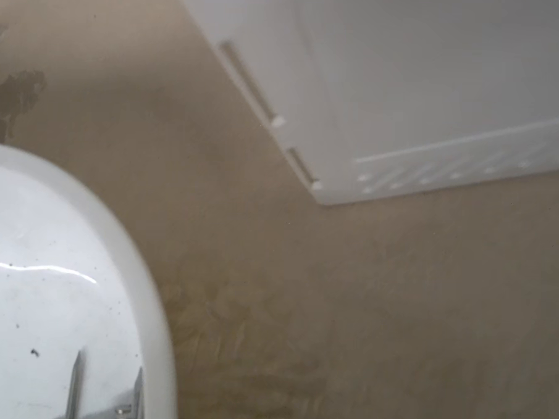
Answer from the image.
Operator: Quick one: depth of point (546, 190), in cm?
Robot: 11.9 centimetres.
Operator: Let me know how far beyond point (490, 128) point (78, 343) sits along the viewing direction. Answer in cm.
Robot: 3.2 centimetres.
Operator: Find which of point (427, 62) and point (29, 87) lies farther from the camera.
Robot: Point (29, 87).
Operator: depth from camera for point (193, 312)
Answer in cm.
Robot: 13.2 centimetres.
